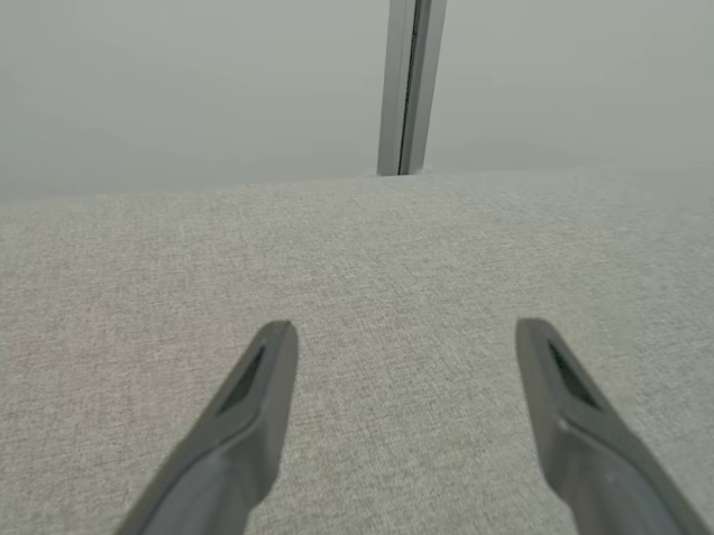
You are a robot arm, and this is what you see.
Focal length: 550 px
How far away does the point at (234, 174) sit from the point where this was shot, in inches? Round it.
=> 25 in
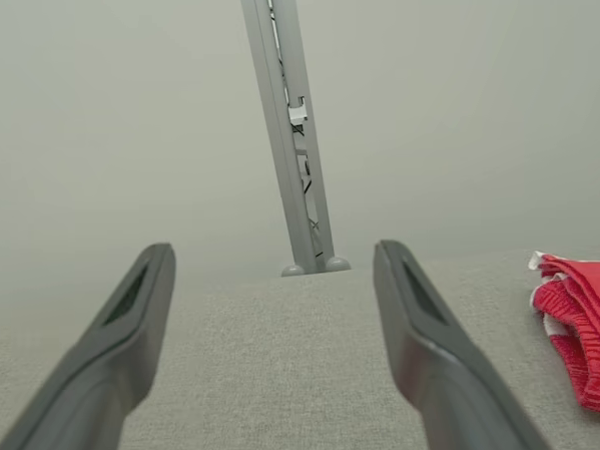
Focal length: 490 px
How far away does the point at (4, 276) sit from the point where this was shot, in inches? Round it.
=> 33 in
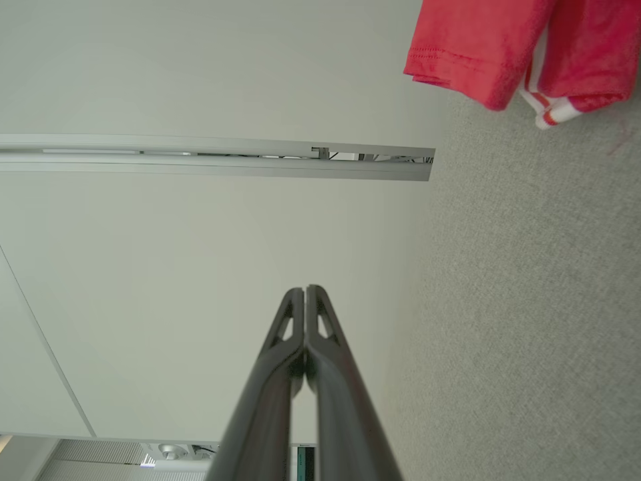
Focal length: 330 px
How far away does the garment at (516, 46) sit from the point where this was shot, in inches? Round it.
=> 6 in
